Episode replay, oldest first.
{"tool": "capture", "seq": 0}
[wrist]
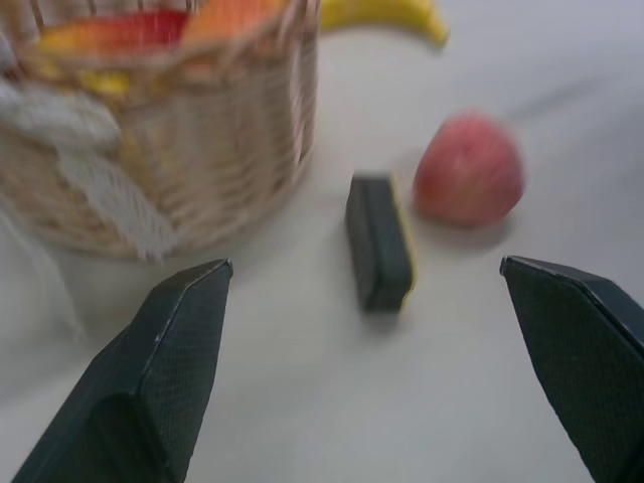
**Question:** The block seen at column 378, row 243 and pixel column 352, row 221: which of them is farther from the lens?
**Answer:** Pixel column 352, row 221.

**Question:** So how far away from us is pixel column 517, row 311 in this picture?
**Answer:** Around 3.8 inches.

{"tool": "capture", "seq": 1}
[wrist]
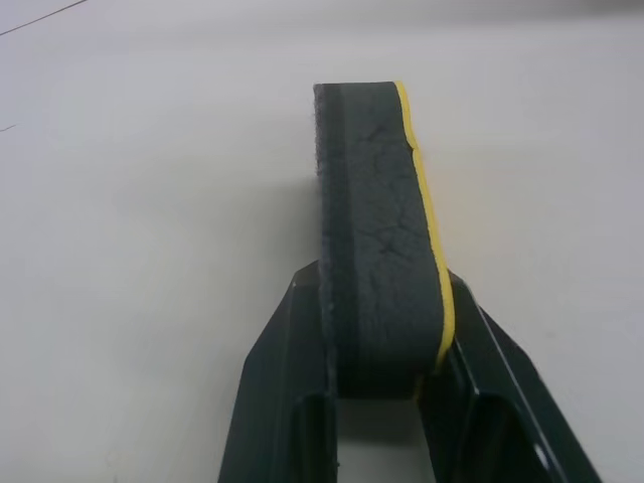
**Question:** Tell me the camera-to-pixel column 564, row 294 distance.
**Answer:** Around 4.0 inches.

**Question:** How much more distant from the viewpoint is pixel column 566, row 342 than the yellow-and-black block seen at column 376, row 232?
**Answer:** Around 0.9 inches.

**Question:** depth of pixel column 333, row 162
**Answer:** Around 3.4 inches.

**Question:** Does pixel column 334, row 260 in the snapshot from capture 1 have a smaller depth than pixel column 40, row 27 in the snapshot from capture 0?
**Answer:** Yes.

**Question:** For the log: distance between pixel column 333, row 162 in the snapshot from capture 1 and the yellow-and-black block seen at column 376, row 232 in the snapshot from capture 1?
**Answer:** Around 0.9 inches.

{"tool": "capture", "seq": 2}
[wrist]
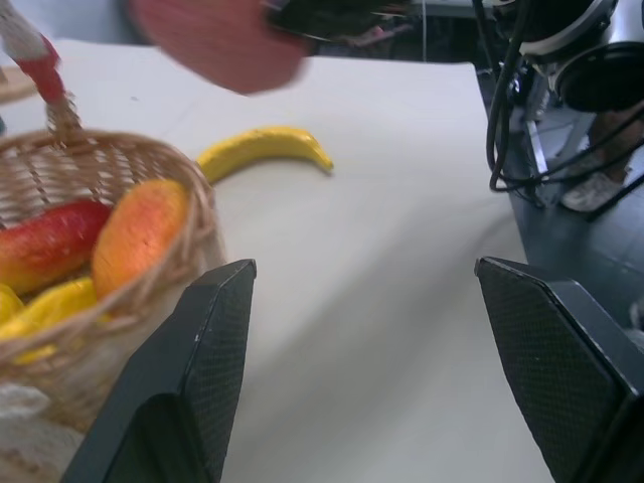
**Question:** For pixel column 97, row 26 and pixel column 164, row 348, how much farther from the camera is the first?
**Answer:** Around 30.8 inches.

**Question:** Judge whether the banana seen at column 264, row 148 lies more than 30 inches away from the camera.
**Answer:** No.

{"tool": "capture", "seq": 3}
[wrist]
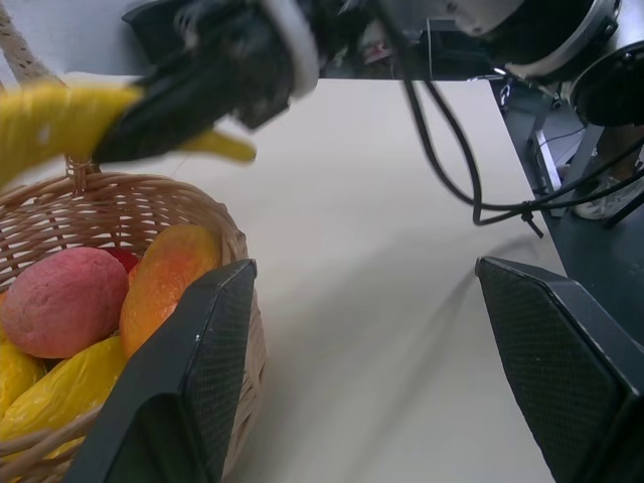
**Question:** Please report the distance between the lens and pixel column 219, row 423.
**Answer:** Around 2.8 inches.

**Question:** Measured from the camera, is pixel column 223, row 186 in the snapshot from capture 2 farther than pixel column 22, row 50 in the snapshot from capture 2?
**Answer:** Yes.

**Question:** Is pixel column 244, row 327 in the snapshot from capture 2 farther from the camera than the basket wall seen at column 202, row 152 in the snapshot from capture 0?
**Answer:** No.

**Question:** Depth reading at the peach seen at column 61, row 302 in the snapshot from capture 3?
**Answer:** Around 9.1 inches.

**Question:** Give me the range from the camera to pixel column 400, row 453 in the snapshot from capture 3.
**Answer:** Around 8.6 inches.

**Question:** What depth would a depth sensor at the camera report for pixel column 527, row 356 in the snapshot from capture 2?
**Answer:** Around 3.1 inches.

